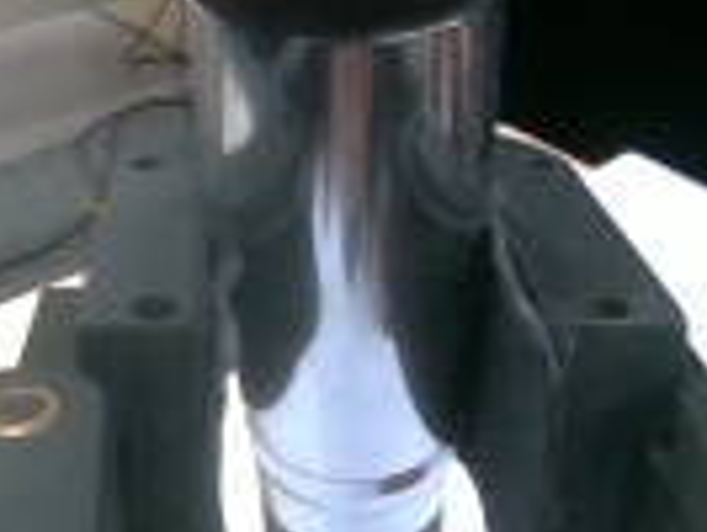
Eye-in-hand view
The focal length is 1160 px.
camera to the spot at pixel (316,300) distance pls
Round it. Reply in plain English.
The distance between the lens and the spot at pixel (316,300) is 9 cm.
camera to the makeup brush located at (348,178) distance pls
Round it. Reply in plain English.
The distance between the lens and the makeup brush located at (348,178) is 8 cm.
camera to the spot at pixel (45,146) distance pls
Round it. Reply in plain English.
The distance between the lens and the spot at pixel (45,146) is 189 cm.
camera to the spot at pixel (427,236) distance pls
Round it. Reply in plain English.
The distance between the lens and the spot at pixel (427,236) is 8 cm.
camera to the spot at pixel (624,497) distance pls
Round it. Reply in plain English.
The distance between the lens and the spot at pixel (624,497) is 8 cm.
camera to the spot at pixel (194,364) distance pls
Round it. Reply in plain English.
The distance between the lens and the spot at pixel (194,364) is 8 cm.
